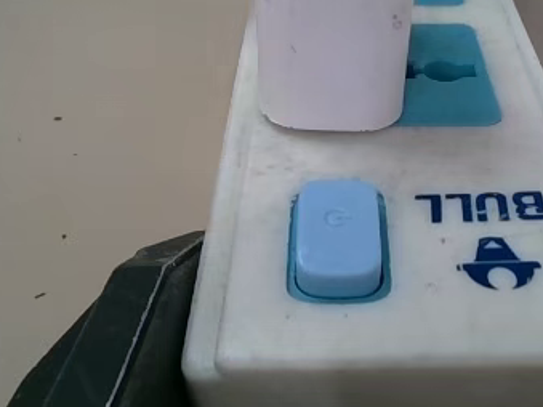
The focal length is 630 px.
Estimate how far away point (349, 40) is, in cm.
8.5
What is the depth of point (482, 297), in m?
0.07
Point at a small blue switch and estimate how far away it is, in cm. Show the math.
Position in the image: (337, 218)
Edge pixels: (292, 239), (380, 239)
Size in pixels = 380 - 292 = 88 px
Actual size: about 1.1 cm
Distance = focal length * actual size / size in pixels = 630 * 1.1 / 88 = 7.9 cm
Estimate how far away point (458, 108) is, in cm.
9.9
